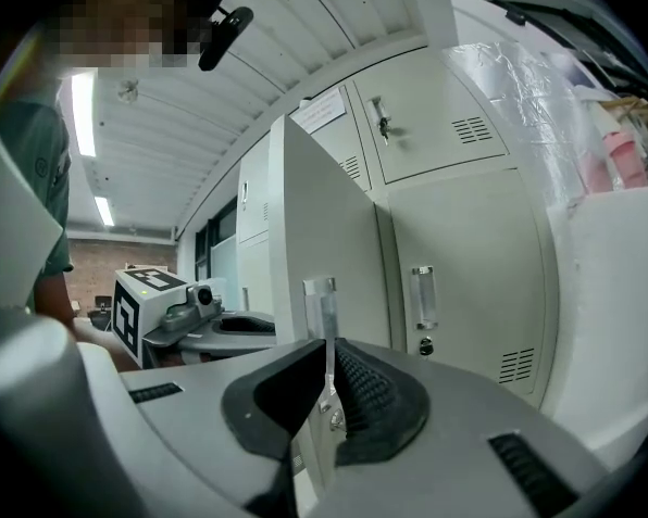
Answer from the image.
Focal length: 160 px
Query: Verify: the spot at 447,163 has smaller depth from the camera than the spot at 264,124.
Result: Yes
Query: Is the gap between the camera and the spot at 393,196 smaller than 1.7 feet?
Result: Yes
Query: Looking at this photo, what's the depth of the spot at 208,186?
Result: Roughly 6.8 feet
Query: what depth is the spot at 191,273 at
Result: Roughly 10.3 feet
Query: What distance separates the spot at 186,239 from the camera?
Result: Roughly 10.4 feet
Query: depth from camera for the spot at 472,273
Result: Roughly 0.7 feet
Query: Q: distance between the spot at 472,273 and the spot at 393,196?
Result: Roughly 0.7 feet
